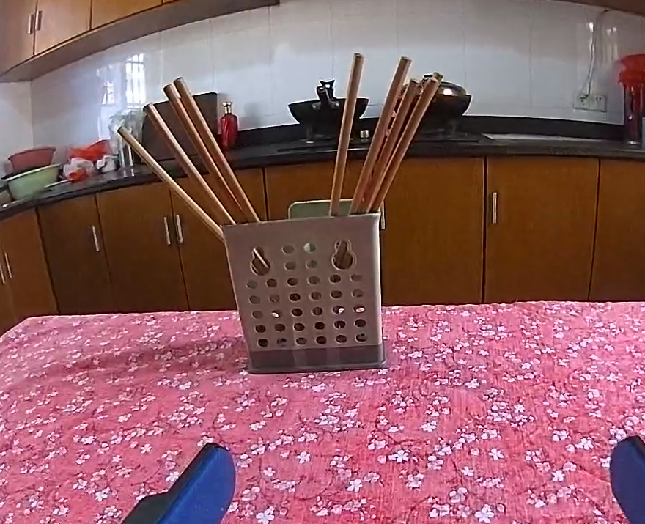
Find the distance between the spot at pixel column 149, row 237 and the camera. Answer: 67.8 in
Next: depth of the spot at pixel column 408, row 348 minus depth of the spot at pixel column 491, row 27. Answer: -53.1 in
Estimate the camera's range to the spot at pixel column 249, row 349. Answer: 16.4 in
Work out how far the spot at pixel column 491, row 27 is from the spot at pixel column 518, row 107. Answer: 16.0 in
